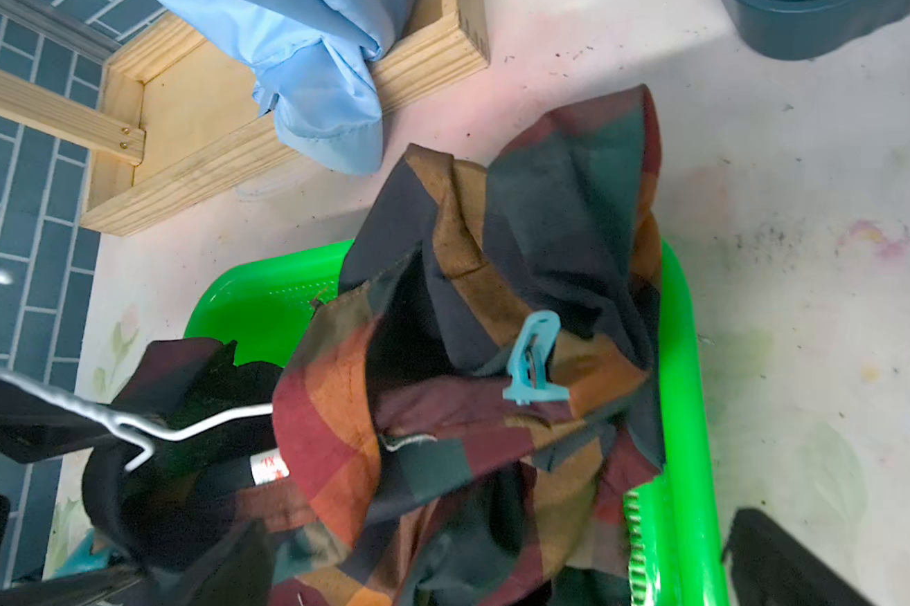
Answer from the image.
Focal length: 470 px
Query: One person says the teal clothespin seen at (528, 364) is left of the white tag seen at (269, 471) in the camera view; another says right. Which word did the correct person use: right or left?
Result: right
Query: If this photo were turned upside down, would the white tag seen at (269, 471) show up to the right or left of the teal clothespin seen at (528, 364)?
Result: right
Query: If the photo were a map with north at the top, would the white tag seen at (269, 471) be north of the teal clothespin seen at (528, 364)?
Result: no
